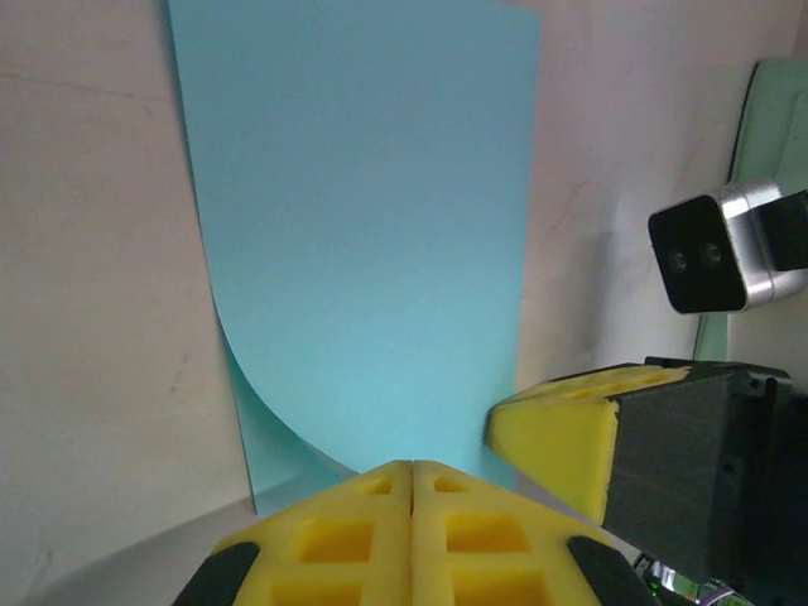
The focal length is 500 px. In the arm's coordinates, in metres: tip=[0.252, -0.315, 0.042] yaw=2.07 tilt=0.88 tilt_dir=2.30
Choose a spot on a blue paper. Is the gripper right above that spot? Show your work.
Blue paper: at (360, 129)
Where the gripper would land: (325, 441)
Offset right in the image: about 0.013 m
Offset up in the image: about 0.065 m
Image right, in the arm's axes = (cos(yaw), sin(yaw)) = (cos(2.07), sin(2.07)) = (-0.479, 0.878)
Image up, in the arm's axes = (-sin(yaw), cos(yaw)) = (-0.878, -0.479)
Move = offset right * image right + offset up * image up = 0.013 * (-0.479, 0.878) + 0.065 * (-0.878, -0.479) = (-0.063, -0.020) m
New position = tip + move = (0.252, -0.315) + (-0.063, -0.020) = (0.189, -0.335) m
Length of the move = sqrt((-0.063)^2 + (-0.020)^2) = 0.066 m
Lined up (within 0.02 m)? 0.066 >= 0.02, so no
